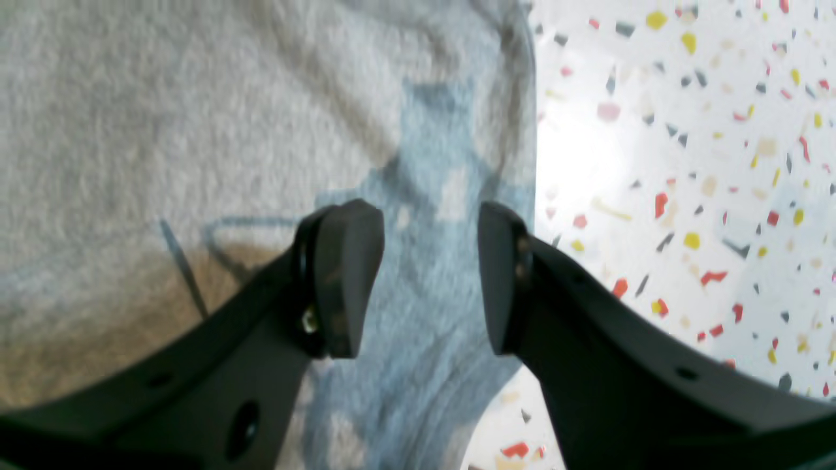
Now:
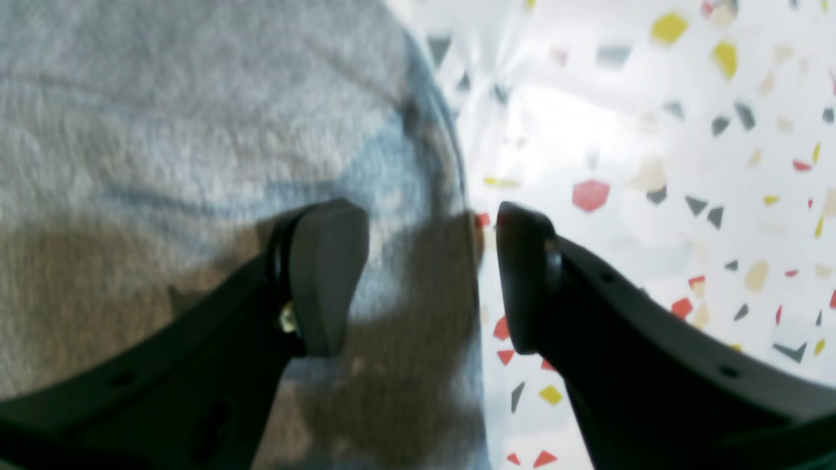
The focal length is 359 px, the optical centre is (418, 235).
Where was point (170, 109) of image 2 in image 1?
[388, 39]
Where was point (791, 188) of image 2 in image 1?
[721, 149]
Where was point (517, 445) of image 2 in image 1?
hidden
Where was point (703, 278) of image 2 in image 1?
[668, 195]
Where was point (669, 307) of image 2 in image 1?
[648, 209]
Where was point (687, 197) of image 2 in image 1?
[659, 142]
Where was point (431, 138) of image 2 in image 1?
[520, 80]
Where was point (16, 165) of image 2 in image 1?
[302, 53]
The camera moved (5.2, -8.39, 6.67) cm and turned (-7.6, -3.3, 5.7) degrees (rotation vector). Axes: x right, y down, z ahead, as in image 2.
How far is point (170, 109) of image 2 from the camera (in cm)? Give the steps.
In image 1: (388, 39)
Lens distortion: small
Without the rotation = (388, 39) rotated by (7.6, 3.3, -5.7) degrees = (384, -23)
Shift in x = 384 - 170 = 214 px
Pixels from centre = 384 - 418 = -34 px
Depth = (focal length * move right - pixels from centre * move ahead) / shift = (359 * 5.2 - (-34) * 6.67) / 214 = (1866.8 - (-226.78)) / 214 = 2093.58 / 214 = 9.8 cm
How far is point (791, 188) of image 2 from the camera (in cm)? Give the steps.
In image 1: (721, 149)
Lens distortion: small
Without the rotation = (721, 149) rotated by (7.6, 3.3, -5.7) degrees = (761, 56)
Shift in y = 56 - 188 = -132 px
Pixels from centre = 56 - 235 = -179 px
Depth = (focal length * move down - pixels from centre * move ahead) / shift = (359 * (-8.39) - (-179) * 6.67) / (-132) = (-3012.01 - (-1193.93)) / (-132) = -1818.08 / (-132) = 13.8 cm
